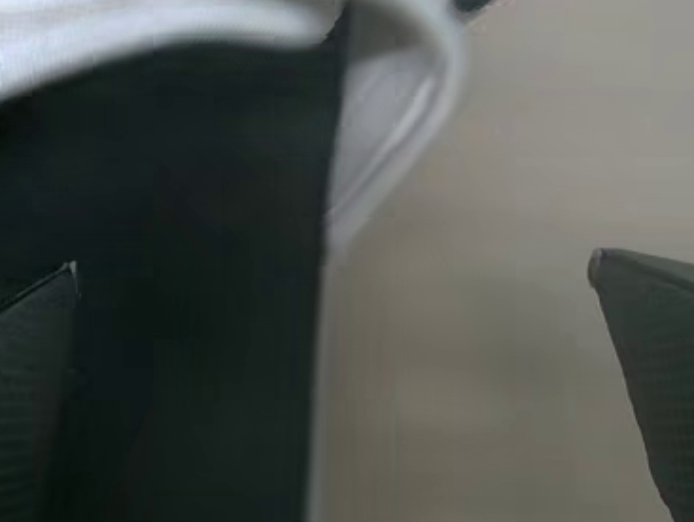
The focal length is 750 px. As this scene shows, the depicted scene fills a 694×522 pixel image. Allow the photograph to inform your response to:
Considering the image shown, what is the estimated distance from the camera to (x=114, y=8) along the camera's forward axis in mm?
108

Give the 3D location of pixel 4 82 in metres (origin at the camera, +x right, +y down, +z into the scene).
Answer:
(-0.049, -0.026, 0.103)

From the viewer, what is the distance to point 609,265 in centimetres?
10.3

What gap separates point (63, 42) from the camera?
0.105 metres

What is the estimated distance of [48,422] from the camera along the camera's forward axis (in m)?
0.081

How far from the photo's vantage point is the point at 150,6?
4.26 inches

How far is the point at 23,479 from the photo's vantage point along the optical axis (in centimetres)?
7.4

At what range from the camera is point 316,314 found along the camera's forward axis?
10.7cm

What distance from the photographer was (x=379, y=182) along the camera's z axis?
13.7 cm

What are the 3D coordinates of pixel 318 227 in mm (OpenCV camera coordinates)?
(-4, -5, 114)

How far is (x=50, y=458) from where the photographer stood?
81 millimetres
